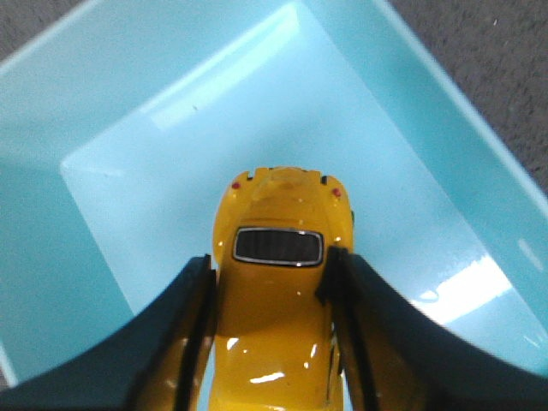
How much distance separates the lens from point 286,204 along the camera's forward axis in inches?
4.93

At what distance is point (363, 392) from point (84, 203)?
0.885 feet

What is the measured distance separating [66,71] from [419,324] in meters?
0.222

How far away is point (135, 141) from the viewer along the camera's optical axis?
1.009ft

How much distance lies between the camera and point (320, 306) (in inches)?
4.59

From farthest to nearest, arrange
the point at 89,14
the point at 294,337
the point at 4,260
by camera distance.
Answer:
the point at 4,260 → the point at 89,14 → the point at 294,337

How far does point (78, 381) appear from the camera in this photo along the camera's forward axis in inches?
2.43

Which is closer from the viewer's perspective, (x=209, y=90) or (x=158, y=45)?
(x=158, y=45)

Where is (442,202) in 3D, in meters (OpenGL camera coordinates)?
(0.103, -0.010, -0.260)

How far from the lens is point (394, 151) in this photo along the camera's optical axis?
0.883 ft

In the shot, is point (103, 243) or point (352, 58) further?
point (103, 243)

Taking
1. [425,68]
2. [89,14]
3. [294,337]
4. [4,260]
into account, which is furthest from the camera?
[4,260]

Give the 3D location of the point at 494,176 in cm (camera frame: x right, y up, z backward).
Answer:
(9.4, 0.4, -18.1)

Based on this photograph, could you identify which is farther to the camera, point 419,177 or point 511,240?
point 419,177

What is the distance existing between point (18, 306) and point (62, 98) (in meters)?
0.117

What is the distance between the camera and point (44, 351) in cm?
21.5

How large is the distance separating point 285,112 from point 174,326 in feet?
0.725

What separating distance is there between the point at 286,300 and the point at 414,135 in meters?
0.168

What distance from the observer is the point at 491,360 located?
2.66 inches

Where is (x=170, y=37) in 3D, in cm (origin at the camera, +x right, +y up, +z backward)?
(-6.2, 8.8, -25.0)

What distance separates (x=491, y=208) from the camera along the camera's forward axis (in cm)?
20.7

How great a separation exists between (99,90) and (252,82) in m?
0.099

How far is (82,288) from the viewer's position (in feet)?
0.864
